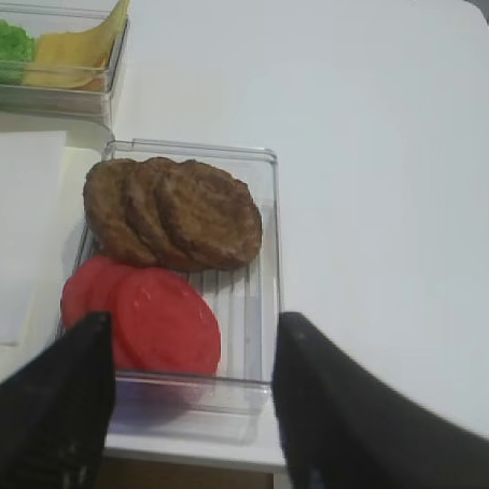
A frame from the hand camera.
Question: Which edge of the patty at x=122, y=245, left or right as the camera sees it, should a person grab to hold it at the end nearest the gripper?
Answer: right

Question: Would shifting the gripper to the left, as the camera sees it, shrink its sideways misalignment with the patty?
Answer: yes

